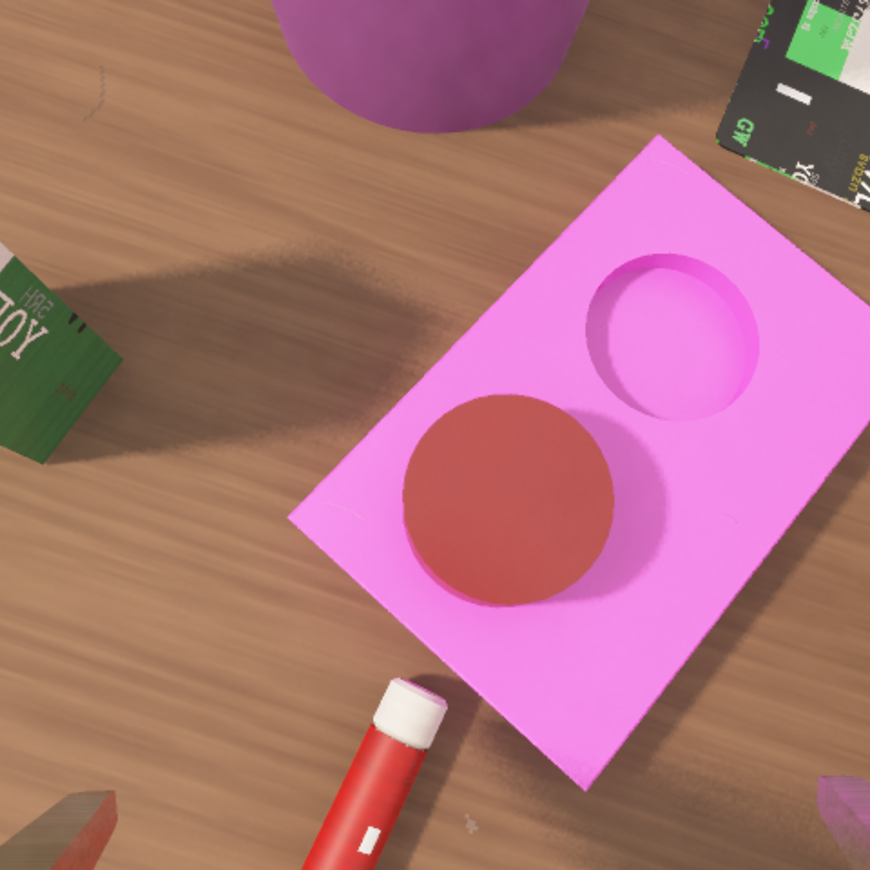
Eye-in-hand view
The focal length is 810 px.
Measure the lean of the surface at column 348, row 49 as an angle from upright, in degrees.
About 4 deg
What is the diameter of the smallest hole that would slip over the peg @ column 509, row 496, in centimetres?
About 3.6 centimeters
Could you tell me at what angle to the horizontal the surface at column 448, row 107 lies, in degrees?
About 84 deg
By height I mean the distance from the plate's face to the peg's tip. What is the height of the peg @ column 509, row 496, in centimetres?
About 1.6 centimeters
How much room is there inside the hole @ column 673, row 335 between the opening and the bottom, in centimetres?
About 0.7 centimeters
